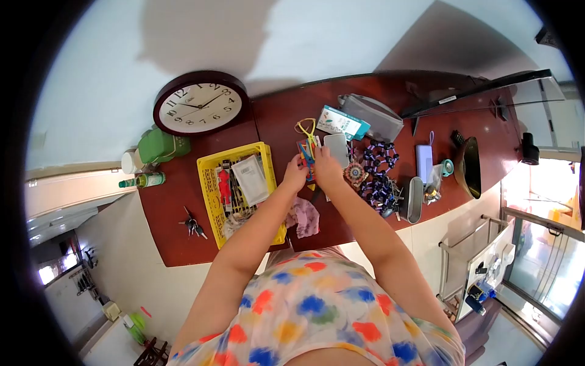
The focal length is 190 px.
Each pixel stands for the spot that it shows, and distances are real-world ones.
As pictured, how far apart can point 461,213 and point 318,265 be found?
1970 millimetres

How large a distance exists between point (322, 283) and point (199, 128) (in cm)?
58.2

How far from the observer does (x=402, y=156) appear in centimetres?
61.7

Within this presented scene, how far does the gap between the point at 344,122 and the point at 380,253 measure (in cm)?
38.0

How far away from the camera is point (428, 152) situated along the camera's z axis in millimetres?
592

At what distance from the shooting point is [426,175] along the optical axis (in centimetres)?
59.8

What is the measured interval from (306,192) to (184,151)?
46.2 cm

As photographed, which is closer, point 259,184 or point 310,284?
point 310,284

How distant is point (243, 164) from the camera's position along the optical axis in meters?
0.571

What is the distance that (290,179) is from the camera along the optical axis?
1.556 feet

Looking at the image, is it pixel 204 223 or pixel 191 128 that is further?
pixel 204 223

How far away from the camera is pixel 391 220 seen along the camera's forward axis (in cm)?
64.4

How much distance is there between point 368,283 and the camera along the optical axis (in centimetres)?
28.9

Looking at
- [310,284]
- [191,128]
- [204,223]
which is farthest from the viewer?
[204,223]

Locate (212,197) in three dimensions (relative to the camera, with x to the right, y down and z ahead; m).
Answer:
(-0.313, 0.028, 0.550)

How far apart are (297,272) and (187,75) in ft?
1.564

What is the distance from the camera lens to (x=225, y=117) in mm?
539

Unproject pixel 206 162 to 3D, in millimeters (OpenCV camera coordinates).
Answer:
(-313, -80, 501)

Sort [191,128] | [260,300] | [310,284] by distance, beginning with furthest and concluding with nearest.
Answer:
[191,128] > [310,284] > [260,300]

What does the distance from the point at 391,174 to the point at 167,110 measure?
0.752 meters

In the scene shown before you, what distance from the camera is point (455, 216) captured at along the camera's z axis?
1.418 m

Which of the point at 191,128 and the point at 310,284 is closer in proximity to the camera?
the point at 310,284

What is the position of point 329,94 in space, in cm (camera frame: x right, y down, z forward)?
(7.1, -34.3, 61.2)
